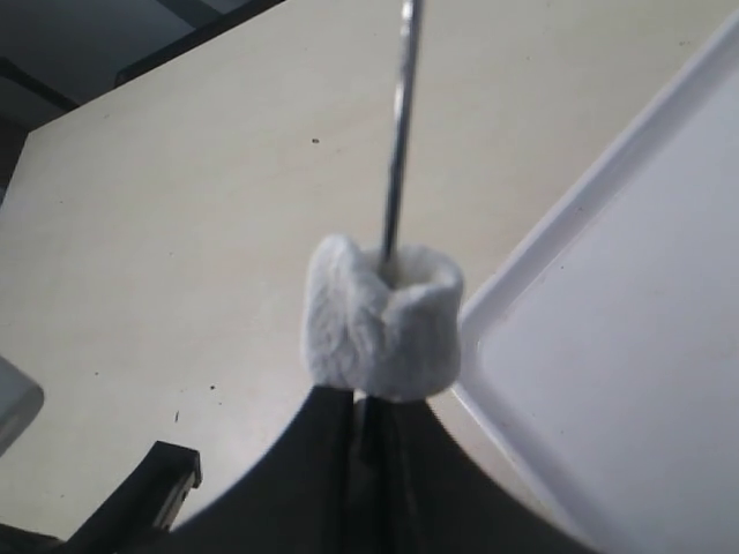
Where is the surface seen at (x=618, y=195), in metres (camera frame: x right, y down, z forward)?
(0.126, -0.029, 0.287)

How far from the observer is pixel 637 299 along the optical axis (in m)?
0.265

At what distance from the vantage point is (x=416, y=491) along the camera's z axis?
2.84 inches

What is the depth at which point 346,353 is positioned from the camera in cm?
9.7

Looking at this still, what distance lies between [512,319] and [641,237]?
0.074m

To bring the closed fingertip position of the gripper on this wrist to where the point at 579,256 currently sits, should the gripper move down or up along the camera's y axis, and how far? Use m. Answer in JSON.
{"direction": "up", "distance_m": 0.030}

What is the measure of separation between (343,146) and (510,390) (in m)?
0.231

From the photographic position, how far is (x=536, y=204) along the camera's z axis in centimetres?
31.7

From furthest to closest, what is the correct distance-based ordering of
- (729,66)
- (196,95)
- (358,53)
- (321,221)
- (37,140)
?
(37,140) > (196,95) > (358,53) > (321,221) > (729,66)

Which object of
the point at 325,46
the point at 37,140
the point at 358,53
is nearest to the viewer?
the point at 358,53

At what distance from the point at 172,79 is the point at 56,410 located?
0.378 metres

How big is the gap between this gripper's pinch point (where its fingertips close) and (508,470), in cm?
18.4

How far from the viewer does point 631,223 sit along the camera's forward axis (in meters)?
0.279

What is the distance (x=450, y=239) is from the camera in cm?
34.4

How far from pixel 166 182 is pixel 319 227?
24.4 cm

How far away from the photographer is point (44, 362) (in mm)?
617

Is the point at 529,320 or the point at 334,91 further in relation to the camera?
the point at 334,91

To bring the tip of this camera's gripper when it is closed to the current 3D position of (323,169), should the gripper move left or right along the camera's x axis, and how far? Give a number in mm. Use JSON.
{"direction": "left", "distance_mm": 33}

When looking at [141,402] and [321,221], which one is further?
[141,402]

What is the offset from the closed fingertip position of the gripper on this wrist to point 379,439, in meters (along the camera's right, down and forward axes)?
(0.003, 0.000, -0.023)

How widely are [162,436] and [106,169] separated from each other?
1.236ft

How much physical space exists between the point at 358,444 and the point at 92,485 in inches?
18.66

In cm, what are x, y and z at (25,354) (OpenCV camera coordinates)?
(-38.8, 11.6, 65.3)

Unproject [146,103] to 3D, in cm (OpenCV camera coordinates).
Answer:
(-26.5, -17.9, 68.5)

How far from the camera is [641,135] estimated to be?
285mm

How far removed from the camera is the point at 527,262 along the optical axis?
0.299 meters

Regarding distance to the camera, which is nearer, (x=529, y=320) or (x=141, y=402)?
(x=529, y=320)
